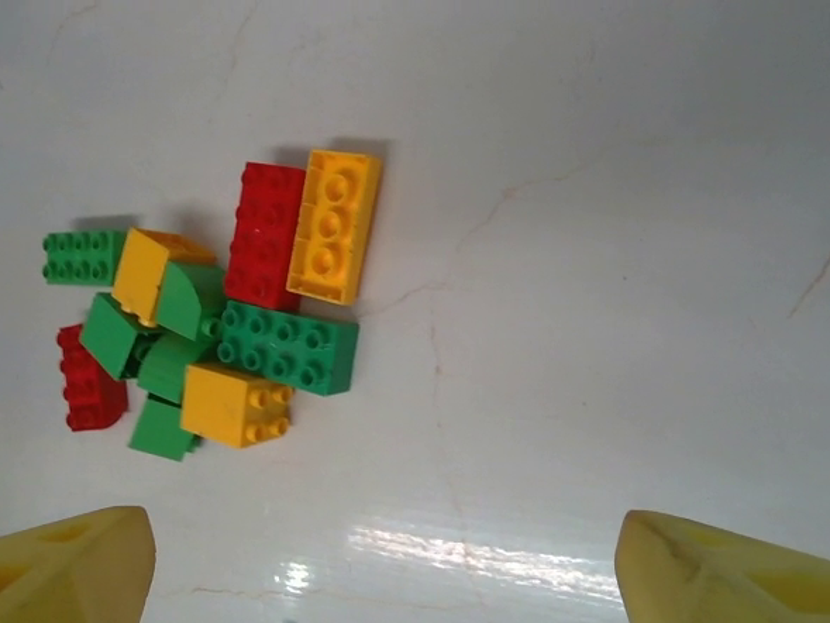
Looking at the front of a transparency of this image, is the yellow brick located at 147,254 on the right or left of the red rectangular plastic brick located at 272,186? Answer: left
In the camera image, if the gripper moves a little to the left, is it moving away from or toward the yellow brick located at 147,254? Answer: toward
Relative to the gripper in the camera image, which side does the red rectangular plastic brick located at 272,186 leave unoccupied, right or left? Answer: right
